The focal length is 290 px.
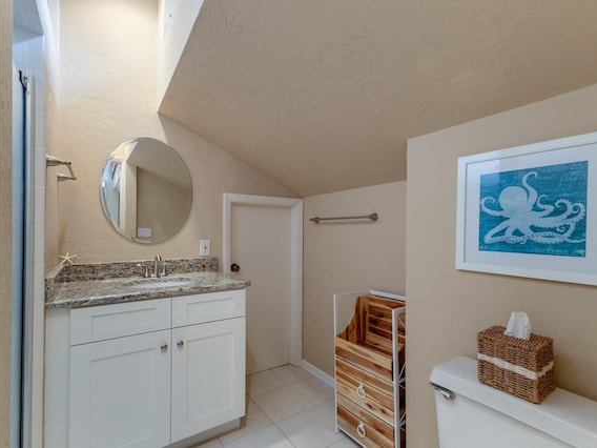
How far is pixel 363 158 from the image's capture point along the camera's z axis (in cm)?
179

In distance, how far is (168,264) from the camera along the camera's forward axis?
6.81ft

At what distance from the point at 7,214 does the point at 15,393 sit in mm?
803

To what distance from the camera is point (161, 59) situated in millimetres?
1975

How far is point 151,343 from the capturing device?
1527 millimetres

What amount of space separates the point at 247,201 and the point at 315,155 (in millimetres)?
804

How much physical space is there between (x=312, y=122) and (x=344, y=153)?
302mm

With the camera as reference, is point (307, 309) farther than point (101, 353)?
Yes

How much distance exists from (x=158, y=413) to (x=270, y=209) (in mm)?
1703

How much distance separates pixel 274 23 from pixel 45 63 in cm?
112

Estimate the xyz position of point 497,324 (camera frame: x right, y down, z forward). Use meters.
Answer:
(0.78, 0.39, 1.15)

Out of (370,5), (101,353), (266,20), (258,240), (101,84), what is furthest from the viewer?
(258,240)

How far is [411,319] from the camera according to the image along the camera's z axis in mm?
1458

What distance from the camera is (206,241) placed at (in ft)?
7.44

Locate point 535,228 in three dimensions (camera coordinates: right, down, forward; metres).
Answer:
(0.83, 0.02, 1.04)

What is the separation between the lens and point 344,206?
7.56 feet

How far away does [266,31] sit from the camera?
1157 mm

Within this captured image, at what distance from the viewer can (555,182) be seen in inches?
39.3

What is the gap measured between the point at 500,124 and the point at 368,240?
1.13 meters

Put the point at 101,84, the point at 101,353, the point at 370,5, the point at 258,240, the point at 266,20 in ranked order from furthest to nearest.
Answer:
the point at 258,240, the point at 101,84, the point at 101,353, the point at 266,20, the point at 370,5

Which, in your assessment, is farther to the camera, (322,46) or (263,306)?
(263,306)

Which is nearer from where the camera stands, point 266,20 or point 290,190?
point 266,20

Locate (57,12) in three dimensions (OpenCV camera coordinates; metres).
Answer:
(-1.46, -1.28, 1.71)
